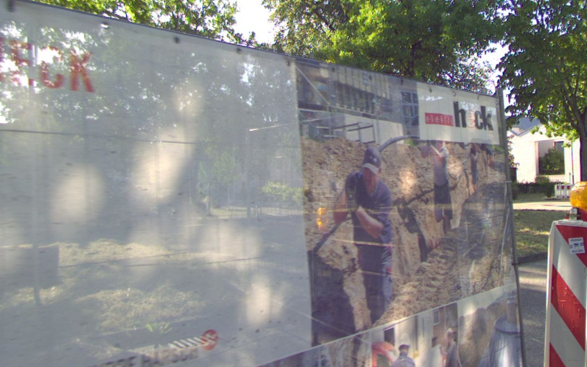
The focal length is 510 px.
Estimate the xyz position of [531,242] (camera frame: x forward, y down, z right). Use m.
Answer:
(10.08, 1.14, 4.80)

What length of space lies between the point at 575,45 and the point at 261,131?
68.2 feet

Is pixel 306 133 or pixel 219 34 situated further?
pixel 306 133

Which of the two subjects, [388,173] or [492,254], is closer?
[388,173]

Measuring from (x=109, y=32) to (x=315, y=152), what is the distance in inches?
34.1

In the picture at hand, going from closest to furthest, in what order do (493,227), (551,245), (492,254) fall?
(492,254), (551,245), (493,227)

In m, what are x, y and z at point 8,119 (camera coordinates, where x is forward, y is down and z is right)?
(1.26, -0.15, -0.69)

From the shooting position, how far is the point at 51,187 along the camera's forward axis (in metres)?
1.38

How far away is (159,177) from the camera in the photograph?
1.41 meters

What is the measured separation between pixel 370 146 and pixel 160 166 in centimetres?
87

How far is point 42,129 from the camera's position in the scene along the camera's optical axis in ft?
4.56

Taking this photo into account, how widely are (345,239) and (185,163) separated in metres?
6.35

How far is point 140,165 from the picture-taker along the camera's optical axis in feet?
4.79

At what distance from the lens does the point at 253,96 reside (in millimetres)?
1858

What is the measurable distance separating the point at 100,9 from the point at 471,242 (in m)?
10.1

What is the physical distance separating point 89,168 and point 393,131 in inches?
53.3

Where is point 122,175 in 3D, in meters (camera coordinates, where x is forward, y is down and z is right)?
(1.40, -0.02, -0.46)

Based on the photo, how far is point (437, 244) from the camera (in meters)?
10.4

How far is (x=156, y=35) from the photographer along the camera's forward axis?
1.61m

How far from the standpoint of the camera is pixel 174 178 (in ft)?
4.99

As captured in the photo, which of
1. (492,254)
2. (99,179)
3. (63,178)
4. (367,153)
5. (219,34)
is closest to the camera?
(99,179)

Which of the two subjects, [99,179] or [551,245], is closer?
[99,179]

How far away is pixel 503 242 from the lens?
33.9ft
